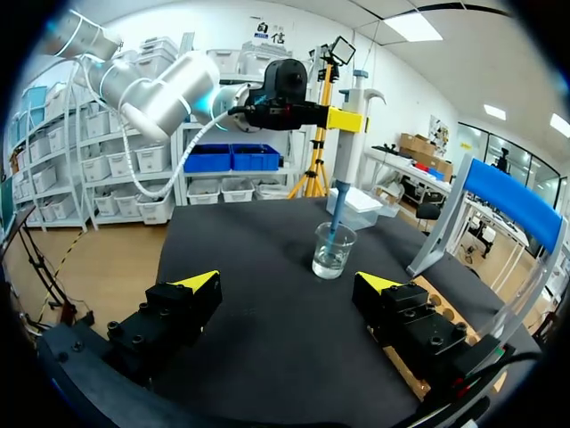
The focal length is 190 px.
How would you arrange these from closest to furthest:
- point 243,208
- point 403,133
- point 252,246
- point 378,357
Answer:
point 378,357
point 252,246
point 243,208
point 403,133

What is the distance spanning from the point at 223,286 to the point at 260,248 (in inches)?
4.71

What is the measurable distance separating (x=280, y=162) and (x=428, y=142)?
352.1 cm

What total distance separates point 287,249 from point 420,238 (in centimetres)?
40.4

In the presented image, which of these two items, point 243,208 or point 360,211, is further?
point 243,208

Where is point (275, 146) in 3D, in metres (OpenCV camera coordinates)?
(-0.157, -0.732, 2.144)

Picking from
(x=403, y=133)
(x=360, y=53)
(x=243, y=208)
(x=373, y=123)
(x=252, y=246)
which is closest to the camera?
(x=252, y=246)

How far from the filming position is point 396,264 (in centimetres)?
35.1

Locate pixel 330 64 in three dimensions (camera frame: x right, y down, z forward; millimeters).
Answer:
(364, -1245, 1249)

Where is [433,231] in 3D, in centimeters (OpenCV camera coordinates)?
(28.9, 4.6, 29.2)

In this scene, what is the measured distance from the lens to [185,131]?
1604mm

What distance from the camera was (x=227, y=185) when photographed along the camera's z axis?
1.873 m

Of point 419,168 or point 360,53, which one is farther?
point 360,53

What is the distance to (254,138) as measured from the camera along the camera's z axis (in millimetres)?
2024

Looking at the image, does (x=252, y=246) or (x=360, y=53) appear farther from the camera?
(x=360, y=53)

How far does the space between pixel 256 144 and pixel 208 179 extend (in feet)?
2.139

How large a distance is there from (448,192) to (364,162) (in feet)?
4.504

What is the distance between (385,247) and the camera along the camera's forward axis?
0.406 meters

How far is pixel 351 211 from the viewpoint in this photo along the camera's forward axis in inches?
17.86

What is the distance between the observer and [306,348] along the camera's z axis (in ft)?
0.626

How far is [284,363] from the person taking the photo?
0.554 ft

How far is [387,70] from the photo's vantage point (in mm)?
2124

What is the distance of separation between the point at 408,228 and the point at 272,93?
1.742 ft
